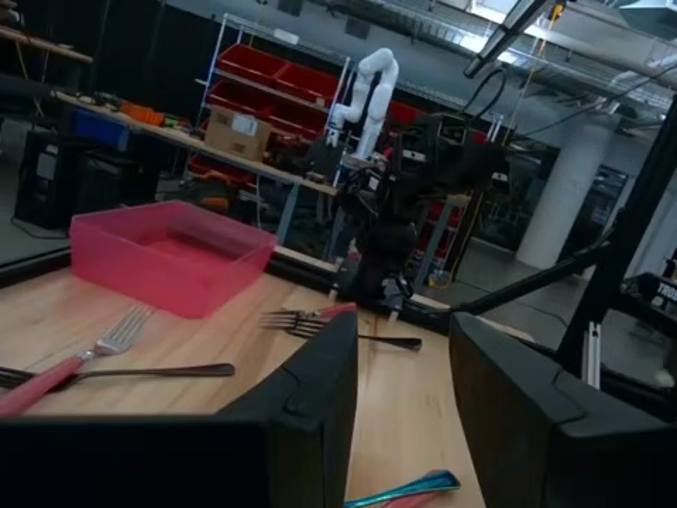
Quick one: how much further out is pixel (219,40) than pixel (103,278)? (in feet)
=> I'd say 11.4 ft.
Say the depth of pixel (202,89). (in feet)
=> 13.8 ft or so.
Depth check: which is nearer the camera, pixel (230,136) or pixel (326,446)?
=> I'd say pixel (326,446).
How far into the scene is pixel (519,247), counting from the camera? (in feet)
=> Pixel (519,247) sits about 17.3 ft away.
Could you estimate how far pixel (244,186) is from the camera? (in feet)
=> It's 10.8 ft away.
